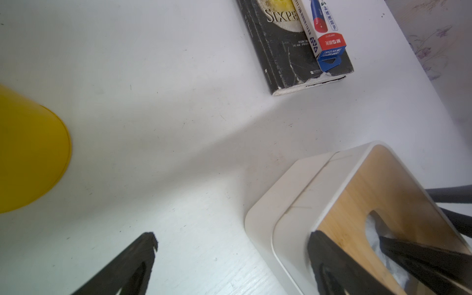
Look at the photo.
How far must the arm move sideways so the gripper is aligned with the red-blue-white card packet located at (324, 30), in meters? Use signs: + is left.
-0.133
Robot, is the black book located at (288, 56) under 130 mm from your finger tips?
No
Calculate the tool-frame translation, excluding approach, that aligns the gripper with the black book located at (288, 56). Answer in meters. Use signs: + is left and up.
-0.078, 0.088
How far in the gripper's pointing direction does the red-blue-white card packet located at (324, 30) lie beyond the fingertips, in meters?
0.221
